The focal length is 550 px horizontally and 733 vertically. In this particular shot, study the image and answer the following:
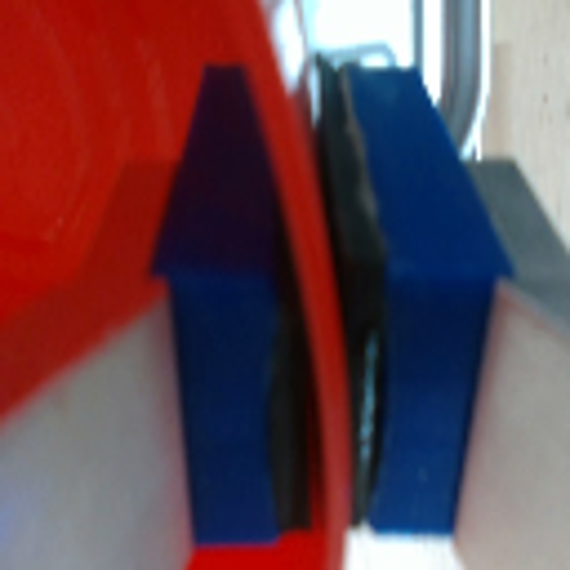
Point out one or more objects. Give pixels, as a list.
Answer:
- red bowl (100,202)

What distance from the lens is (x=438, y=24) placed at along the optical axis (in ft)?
0.871
